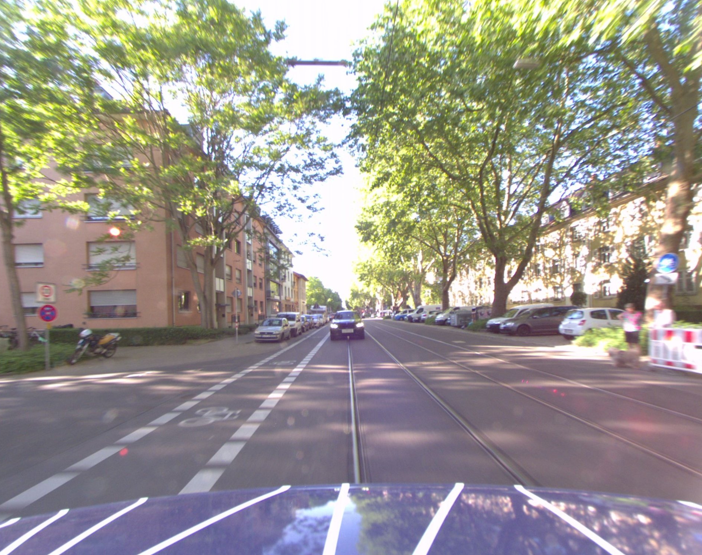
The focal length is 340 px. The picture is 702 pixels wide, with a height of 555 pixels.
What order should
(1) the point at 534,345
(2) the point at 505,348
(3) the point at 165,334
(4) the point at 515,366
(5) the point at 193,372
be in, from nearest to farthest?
(4) the point at 515,366, (5) the point at 193,372, (2) the point at 505,348, (1) the point at 534,345, (3) the point at 165,334

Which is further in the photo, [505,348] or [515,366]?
[505,348]

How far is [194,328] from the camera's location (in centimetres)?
1933

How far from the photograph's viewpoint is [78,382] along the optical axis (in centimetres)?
917

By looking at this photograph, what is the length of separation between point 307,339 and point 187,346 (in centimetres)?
777

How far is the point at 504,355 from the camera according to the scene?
444 inches

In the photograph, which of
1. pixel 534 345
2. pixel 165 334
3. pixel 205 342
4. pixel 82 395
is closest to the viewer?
pixel 82 395

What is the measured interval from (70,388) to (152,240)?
44.7 ft

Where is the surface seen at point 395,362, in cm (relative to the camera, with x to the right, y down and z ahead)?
(142, 276, 1071)

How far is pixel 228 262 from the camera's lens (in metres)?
30.3

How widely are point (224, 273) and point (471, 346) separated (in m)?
21.6

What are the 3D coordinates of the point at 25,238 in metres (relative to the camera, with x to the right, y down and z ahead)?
(-19.09, -2.23, 19.85)

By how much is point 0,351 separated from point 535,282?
4600 centimetres

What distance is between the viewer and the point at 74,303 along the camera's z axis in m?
19.5

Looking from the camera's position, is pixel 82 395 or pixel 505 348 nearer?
pixel 82 395

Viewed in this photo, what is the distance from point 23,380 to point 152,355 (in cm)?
452

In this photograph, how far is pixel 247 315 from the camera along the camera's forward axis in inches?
1363

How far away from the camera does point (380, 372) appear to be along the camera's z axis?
883 centimetres

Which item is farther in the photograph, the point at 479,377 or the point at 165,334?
the point at 165,334

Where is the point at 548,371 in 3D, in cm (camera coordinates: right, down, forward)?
(502, 239, 841)

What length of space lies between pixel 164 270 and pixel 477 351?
1760 cm

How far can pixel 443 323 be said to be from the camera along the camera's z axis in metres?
35.2

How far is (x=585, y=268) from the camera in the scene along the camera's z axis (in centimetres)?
3251
